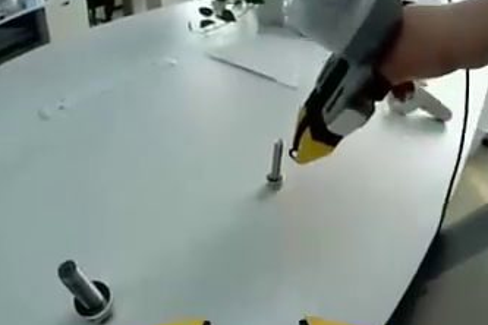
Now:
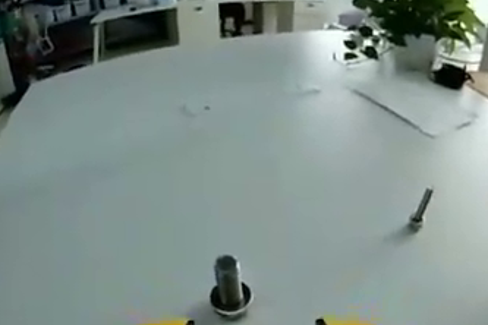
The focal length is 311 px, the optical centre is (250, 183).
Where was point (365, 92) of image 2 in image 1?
[221, 56]
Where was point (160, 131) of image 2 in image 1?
[22, 141]
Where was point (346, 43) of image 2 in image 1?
[202, 10]
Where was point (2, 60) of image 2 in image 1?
out of view
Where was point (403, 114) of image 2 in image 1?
[263, 70]
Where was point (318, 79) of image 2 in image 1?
[174, 52]
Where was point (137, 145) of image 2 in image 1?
[2, 162]
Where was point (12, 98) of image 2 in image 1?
out of view
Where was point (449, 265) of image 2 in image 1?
[323, 214]
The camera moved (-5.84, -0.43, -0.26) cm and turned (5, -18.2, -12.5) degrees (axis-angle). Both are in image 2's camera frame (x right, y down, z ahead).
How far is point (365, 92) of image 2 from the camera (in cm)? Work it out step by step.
In image 1: (221, 56)
Lens distortion: too large to triangulate
Depth by eye ≈ 65.6 cm
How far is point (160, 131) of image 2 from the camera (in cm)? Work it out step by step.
In image 1: (22, 141)
Lens distortion: too large to triangulate
Depth by eye ≈ 52.6 cm
